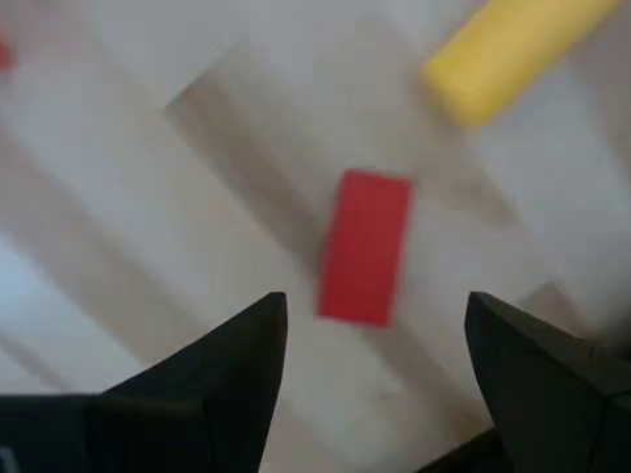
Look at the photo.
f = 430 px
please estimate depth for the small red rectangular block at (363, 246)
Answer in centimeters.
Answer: 17.5 centimeters
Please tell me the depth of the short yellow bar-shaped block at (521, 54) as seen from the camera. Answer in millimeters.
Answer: 132 millimeters
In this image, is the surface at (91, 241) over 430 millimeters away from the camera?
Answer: Nope
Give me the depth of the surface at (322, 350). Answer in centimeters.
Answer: 20.5 centimeters
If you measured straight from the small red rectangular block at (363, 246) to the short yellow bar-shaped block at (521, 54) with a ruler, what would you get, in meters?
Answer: 0.088 meters
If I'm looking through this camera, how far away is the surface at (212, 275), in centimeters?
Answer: 19.2 centimeters
